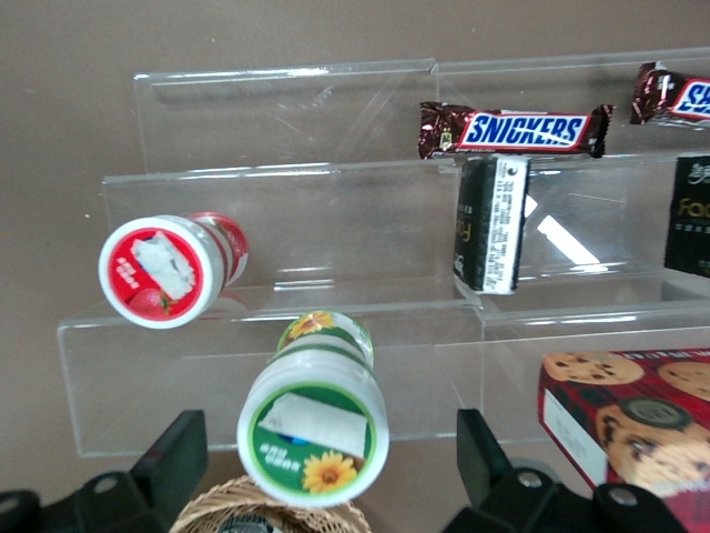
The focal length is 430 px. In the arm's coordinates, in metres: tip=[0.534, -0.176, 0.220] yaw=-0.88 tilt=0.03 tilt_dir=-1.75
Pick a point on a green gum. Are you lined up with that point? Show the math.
Green gum: pixel (315, 416)
Going straight down, the gripper lands at: (333, 414)
Offset right in the image ~ -0.006 m
Offset up in the image ~ 0.002 m
Image right, in the arm's axes = (cos(yaw), sin(yaw)) = (cos(-0.88), sin(-0.88)) = (0.637, -0.771)
Image up, in the arm's axes = (-sin(yaw), cos(yaw)) = (0.771, 0.637)
Move = offset right * image right + offset up * image up = -0.006 * (0.637, -0.771) + 0.002 * (0.771, 0.637) = (-0.002, 0.006) m
New position = tip + move = (0.534, -0.176) + (-0.002, 0.006) = (0.532, -0.170) m
Length of the move = sqrt((-0.002)**2 + 0.006**2) = 0.006 m
Lined up (within 0.02 m)? 0.006 < 0.02, so yes
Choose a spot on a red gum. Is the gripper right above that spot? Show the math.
Red gum: pixel (166, 267)
Going straight down, the gripper lands at: (333, 414)
Offset right in the image ~ -0.079 m
Offset up in the image ~ 0.047 m
Image right, in the arm's axes = (cos(yaw), sin(yaw)) = (cos(-0.88), sin(-0.88)) = (0.637, -0.771)
Image up, in the arm's axes = (-sin(yaw), cos(yaw)) = (0.771, 0.637)
Move = offset right * image right + offset up * image up = -0.079 * (0.637, -0.771) + 0.047 * (0.771, 0.637) = (-0.014, 0.091) m
New position = tip + move = (0.534, -0.176) + (-0.014, 0.091) = (0.520, -0.085) m
Length of the move = sqrt((-0.014)**2 + 0.091**2) = 0.092 m
Lined up (within 0.02 m)? 0.092 >= 0.02, so no
